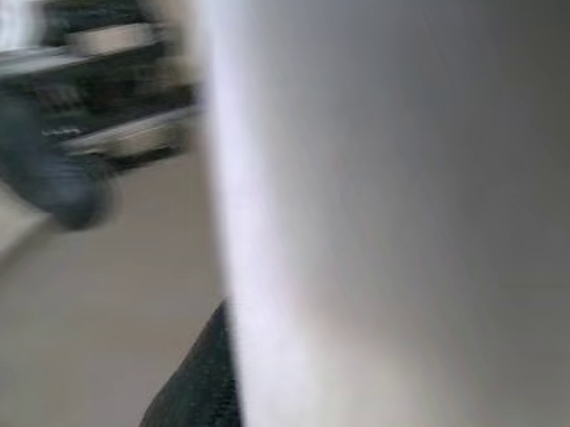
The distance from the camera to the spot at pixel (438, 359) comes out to 5.5 centimetres.
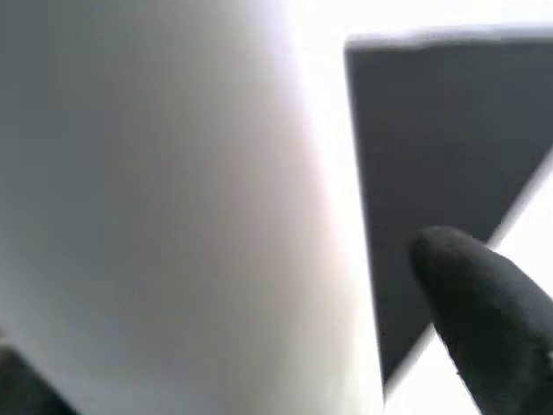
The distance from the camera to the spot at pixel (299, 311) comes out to 6.2 centimetres.
